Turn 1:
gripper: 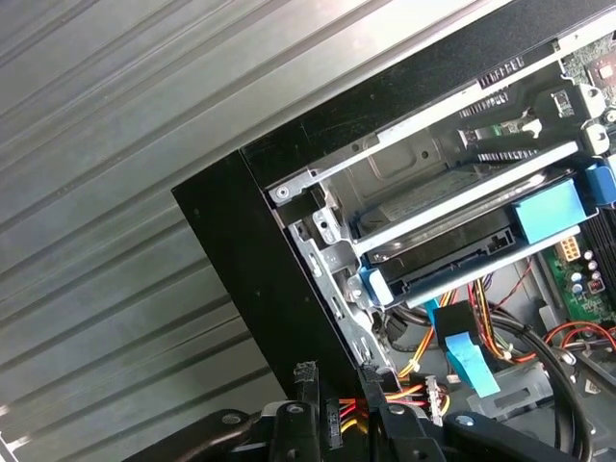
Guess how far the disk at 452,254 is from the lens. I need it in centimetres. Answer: 18.1
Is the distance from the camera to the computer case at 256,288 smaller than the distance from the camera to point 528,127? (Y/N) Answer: Y
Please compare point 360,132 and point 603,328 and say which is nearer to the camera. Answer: point 360,132
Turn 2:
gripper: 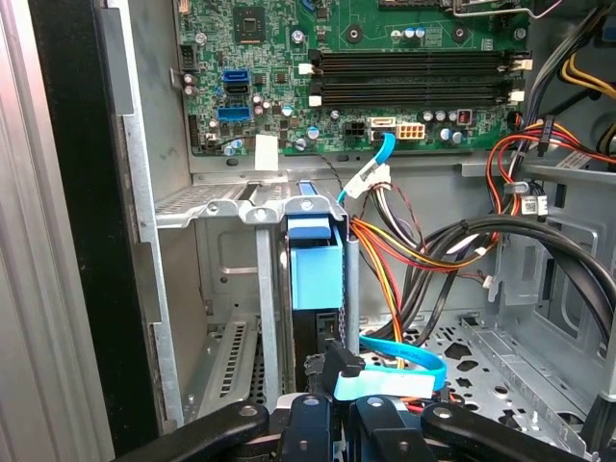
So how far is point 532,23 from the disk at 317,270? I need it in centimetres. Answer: 27.0
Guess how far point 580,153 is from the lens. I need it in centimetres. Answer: 26.3
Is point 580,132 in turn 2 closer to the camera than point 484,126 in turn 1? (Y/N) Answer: N
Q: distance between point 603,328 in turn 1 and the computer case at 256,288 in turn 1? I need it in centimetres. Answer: 31.8
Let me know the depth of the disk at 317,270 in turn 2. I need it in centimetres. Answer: 16.0
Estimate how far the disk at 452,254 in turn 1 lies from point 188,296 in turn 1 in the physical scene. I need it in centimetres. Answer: 26.7
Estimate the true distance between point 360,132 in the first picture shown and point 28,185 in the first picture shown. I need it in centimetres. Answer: 35.2
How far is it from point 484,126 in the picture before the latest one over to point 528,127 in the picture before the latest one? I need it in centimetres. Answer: 6.2
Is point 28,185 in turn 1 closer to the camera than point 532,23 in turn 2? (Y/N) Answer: N
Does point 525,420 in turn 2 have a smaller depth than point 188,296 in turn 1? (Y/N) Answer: Y
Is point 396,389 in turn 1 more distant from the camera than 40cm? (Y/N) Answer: N
